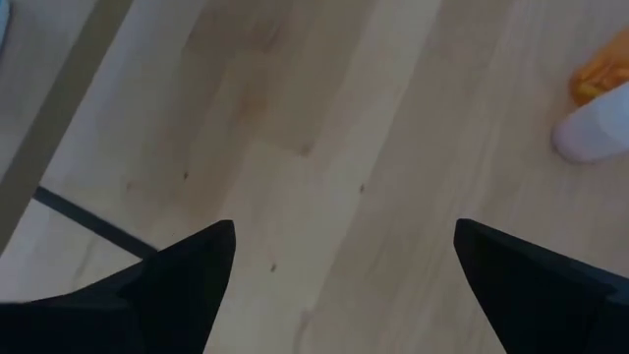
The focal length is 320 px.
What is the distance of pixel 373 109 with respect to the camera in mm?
229

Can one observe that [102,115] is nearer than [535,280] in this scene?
No

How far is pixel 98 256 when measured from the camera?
24.7 cm

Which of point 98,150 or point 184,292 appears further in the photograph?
point 98,150

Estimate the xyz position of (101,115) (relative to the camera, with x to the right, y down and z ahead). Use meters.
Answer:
(-0.184, -0.055, 0.270)

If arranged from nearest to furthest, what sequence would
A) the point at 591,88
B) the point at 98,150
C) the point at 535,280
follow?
the point at 535,280
the point at 591,88
the point at 98,150

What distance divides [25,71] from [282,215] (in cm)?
15.7

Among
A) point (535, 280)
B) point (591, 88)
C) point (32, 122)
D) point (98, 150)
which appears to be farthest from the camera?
point (98, 150)

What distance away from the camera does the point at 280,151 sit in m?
0.236

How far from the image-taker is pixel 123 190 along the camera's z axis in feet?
0.833

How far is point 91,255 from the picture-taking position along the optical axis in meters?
0.248

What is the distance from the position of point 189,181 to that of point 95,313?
20.7 cm

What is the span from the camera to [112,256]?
245 mm

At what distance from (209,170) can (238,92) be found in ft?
0.213

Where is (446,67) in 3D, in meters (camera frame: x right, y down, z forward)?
(0.092, -0.080, 0.225)

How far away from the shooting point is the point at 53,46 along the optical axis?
10.1 cm

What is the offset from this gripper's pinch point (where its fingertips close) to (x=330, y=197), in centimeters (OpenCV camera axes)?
(-0.1, -0.7, 11.5)

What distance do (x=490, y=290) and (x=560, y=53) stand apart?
20.6cm

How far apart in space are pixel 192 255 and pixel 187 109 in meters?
0.206

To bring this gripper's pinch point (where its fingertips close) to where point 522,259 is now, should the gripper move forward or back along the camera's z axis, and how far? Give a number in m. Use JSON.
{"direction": "back", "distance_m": 0.033}

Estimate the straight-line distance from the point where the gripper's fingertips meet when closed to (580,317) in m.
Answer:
0.064

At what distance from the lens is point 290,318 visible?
0.215 m

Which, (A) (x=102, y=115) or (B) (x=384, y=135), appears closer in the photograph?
(B) (x=384, y=135)

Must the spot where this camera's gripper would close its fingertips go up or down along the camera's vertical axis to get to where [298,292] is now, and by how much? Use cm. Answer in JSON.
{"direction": "down", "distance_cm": 5.7}

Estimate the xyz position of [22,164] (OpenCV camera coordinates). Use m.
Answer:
(-0.097, -0.005, 0.103)

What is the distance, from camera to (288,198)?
0.229 meters

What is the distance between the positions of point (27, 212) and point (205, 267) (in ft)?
0.919
